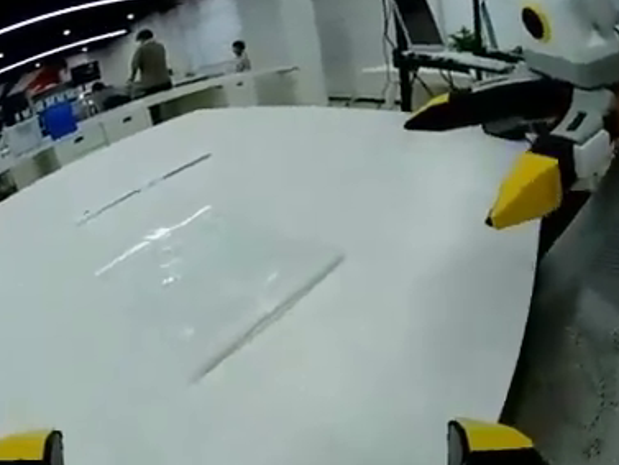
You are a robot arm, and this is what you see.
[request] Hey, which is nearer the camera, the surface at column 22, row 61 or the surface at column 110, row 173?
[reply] The surface at column 110, row 173.
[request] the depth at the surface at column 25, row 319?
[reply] About 274 mm.
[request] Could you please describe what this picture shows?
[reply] A clear plastic item lies flat on a white table, with yellow-and-black gripper fingers at the edges, another robot arm at the upper right, and people in the background.
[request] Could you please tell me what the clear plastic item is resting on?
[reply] A white table
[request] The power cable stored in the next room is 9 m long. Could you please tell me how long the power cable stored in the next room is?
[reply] 9 m
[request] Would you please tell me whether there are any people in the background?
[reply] Yes, there are people in the background.
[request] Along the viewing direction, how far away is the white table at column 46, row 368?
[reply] About 216 mm.
